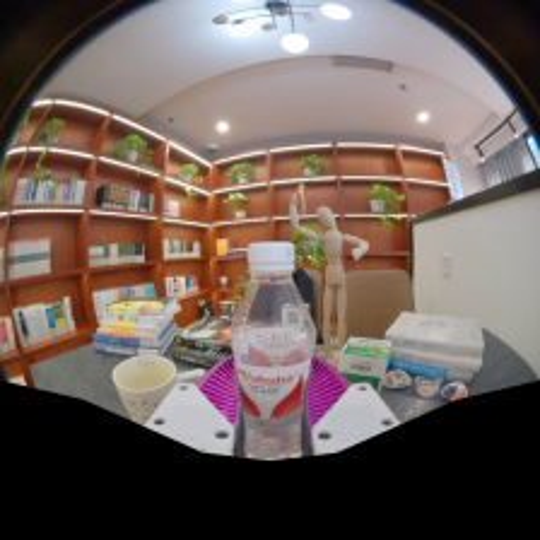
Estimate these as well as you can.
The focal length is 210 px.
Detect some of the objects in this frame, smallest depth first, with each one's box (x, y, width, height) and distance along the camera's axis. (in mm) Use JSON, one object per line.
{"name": "white paper cup", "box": [113, 354, 65, 70], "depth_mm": 221}
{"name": "green and white box", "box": [338, 338, 53, 53], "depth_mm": 295}
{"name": "round badge", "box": [383, 369, 29, 19], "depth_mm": 303}
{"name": "wooden mannequin figure", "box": [289, 193, 80, 171], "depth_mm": 372}
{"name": "brown chair", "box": [345, 270, 70, 70], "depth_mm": 908}
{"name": "brown chair", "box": [306, 268, 17, 67], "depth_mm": 1039}
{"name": "green potted plant", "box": [111, 135, 43, 31], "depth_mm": 1226}
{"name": "green potted plant", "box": [369, 183, 36, 46], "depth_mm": 1877}
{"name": "green potted plant", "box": [301, 154, 24, 24], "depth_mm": 2072}
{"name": "green potted plant", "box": [292, 224, 33, 46], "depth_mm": 2136}
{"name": "green potted plant", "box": [227, 162, 29, 21], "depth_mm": 2282}
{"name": "green potted plant", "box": [222, 193, 26, 26], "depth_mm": 2356}
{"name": "wooden bookshelf", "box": [0, 96, 448, 280], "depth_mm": 2384}

